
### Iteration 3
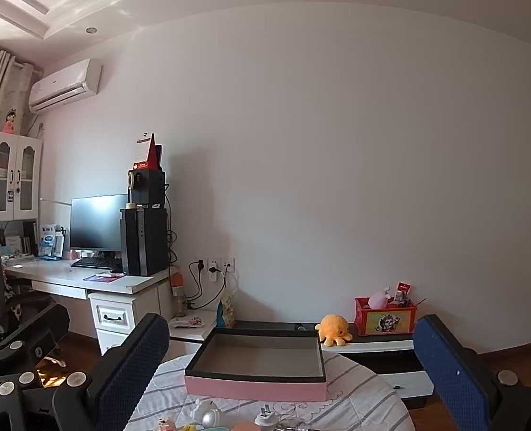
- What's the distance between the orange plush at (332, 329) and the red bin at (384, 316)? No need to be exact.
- Approx. 1 foot.
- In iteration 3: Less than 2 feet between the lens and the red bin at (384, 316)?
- No.
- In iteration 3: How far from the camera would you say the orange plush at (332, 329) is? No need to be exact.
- Approx. 5 feet.

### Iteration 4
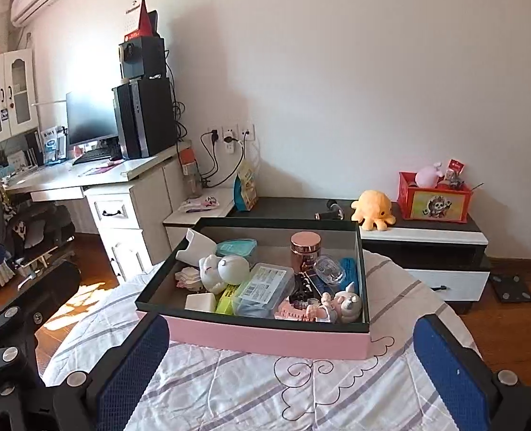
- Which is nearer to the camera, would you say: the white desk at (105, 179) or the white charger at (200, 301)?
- The white charger.
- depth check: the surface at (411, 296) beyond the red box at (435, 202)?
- No.
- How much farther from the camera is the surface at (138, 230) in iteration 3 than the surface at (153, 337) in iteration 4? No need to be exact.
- 5 feet.
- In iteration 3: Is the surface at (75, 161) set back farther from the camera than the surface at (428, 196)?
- Yes.
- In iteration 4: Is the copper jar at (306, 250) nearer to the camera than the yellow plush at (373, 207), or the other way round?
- The copper jar.
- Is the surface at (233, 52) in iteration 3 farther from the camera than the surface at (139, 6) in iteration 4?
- Yes.
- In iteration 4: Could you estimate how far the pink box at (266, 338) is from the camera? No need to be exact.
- Approx. 1 foot.
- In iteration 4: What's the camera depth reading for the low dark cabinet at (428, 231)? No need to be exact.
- Approx. 4 feet.
